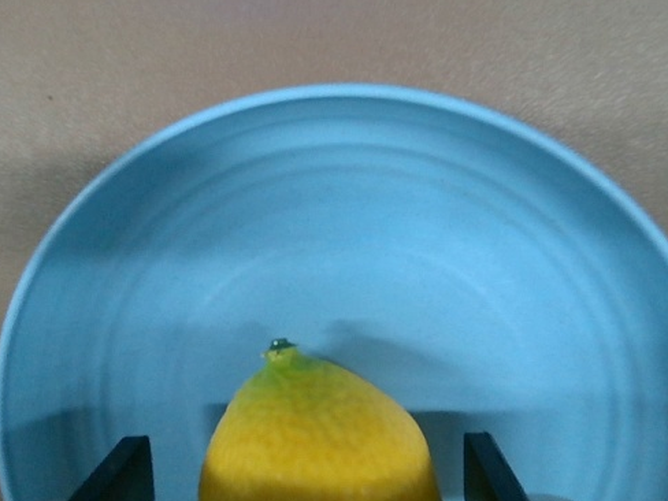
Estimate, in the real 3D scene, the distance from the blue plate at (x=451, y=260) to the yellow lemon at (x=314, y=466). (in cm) approx 6.7 cm
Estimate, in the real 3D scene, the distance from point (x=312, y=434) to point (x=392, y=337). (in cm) approx 4.6 cm
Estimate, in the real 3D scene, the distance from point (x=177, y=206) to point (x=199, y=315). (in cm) approx 3.4 cm
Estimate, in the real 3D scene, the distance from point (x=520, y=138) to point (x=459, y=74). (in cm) approx 3.5 cm
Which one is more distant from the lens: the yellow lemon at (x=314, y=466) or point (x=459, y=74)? Point (x=459, y=74), I'd say.
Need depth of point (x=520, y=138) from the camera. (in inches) Looks like 4.8 in.
